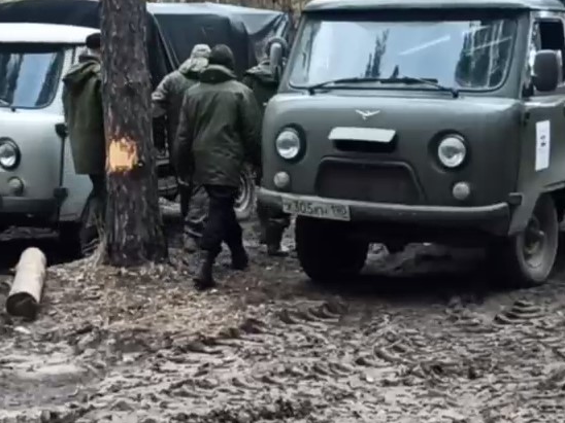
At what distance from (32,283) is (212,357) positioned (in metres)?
2.08

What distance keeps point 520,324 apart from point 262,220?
3564 mm

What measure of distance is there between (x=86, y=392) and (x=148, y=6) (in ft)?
26.0

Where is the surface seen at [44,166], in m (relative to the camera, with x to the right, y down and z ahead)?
(-2.08, -0.40, 11.06)

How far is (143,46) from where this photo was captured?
9803 mm

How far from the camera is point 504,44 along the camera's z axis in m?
9.14

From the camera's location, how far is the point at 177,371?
7313 mm

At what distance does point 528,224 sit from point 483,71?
1.32m

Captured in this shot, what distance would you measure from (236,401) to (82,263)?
369 cm

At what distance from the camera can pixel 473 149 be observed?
8.66 meters

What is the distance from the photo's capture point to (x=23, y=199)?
11.0 m

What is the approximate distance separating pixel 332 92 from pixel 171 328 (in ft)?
7.31

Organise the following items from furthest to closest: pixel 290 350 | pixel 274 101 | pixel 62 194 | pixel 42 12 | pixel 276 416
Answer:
pixel 42 12, pixel 62 194, pixel 274 101, pixel 290 350, pixel 276 416

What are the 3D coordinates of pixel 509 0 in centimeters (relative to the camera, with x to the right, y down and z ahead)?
(166, -155, 918)

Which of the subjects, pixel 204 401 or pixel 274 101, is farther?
pixel 274 101

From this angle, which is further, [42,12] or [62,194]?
[42,12]

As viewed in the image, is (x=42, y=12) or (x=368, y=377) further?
(x=42, y=12)

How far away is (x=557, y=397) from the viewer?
672 cm

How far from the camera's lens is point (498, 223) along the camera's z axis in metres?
8.81

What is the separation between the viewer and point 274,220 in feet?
36.0

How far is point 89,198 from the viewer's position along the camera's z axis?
443 inches

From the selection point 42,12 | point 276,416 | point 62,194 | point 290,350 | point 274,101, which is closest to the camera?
point 276,416

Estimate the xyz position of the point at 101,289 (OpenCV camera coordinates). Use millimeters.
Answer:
(-1342, 582, 9359)
